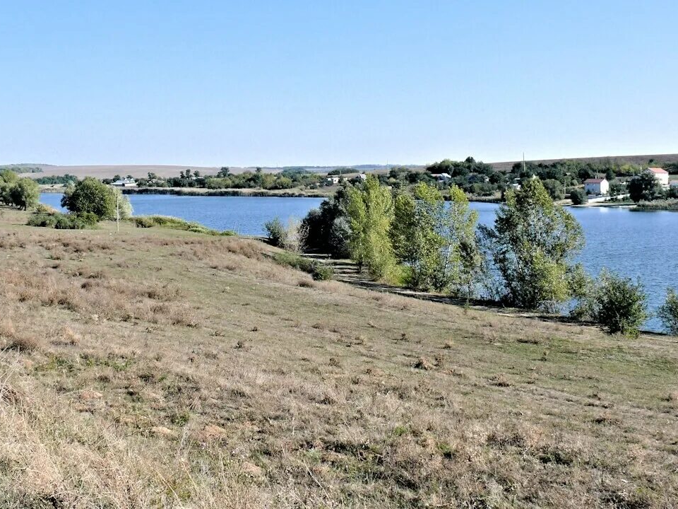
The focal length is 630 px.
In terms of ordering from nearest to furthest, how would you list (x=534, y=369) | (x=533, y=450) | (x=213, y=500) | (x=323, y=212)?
1. (x=213, y=500)
2. (x=533, y=450)
3. (x=534, y=369)
4. (x=323, y=212)

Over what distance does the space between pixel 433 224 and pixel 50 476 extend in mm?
46263

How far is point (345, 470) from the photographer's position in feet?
28.8

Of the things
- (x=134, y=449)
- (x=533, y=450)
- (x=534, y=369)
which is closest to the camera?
(x=134, y=449)

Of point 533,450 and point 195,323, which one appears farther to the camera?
point 195,323

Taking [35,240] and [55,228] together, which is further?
[55,228]

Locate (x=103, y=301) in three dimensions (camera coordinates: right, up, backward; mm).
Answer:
(-8380, -1674, -21977)

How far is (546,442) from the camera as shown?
10.7 meters

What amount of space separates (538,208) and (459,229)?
24.4ft

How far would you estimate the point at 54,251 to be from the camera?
130ft

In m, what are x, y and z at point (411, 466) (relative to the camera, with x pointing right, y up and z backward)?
(1.01, -2.99, -9.01)

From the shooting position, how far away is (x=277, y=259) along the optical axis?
50.9 metres

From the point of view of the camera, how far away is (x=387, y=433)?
10.5 meters

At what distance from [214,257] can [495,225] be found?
20.1m

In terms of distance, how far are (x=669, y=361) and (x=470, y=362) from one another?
9.08 m

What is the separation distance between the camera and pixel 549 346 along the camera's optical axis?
24.8 m

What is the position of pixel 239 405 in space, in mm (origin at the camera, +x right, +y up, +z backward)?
(-1809, -2726, -11330)

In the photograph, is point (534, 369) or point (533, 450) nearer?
point (533, 450)

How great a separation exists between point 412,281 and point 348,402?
3861 centimetres

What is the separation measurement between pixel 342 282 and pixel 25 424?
129 ft

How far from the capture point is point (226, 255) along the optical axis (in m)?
47.2

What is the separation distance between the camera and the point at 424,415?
1182 cm

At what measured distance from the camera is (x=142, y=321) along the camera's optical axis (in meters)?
20.4
